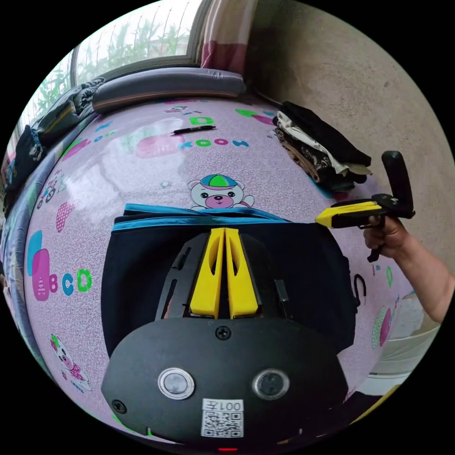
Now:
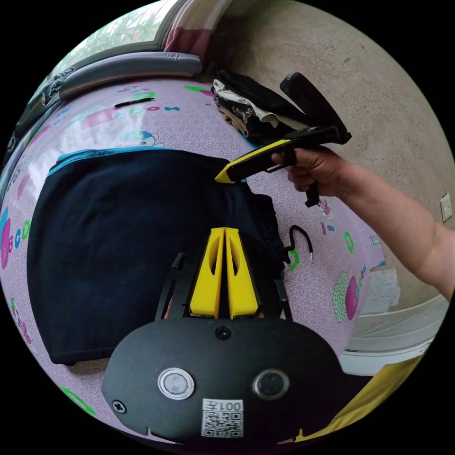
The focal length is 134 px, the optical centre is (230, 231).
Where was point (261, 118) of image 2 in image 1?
[338, 171]
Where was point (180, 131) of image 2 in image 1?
[262, 179]
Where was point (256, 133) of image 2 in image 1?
[326, 180]
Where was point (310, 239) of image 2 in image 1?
[365, 283]
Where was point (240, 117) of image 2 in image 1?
[309, 159]
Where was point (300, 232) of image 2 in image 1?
[360, 279]
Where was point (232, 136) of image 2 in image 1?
[304, 182]
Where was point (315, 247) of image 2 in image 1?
[367, 290]
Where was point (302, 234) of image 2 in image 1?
[361, 281]
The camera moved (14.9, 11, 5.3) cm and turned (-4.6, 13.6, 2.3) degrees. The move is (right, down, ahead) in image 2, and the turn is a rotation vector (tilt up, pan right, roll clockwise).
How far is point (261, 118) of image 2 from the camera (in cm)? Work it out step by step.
Same point in image 1: (338, 171)
Lens distortion: too large to triangulate
Estimated depth ≈ 30.2 cm
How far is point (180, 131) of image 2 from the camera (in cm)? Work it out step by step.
Same point in image 1: (262, 179)
Lens distortion: too large to triangulate
Estimated depth ≈ 31.7 cm
